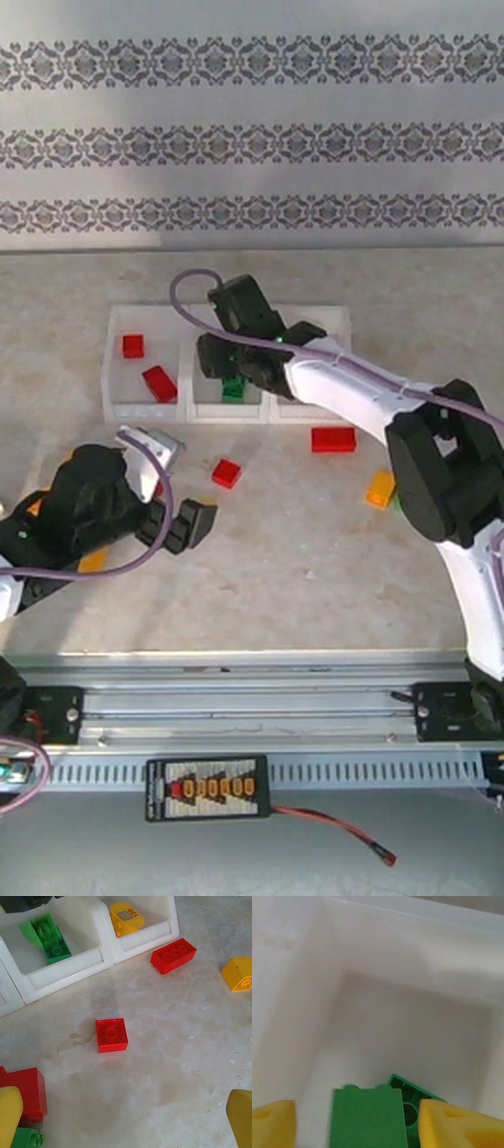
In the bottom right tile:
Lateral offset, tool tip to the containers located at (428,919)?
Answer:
That's 29 millimeters to the right.
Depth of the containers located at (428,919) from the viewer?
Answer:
117 millimeters, roughly.
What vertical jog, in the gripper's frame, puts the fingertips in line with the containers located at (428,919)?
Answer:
Just 55 millimeters up.
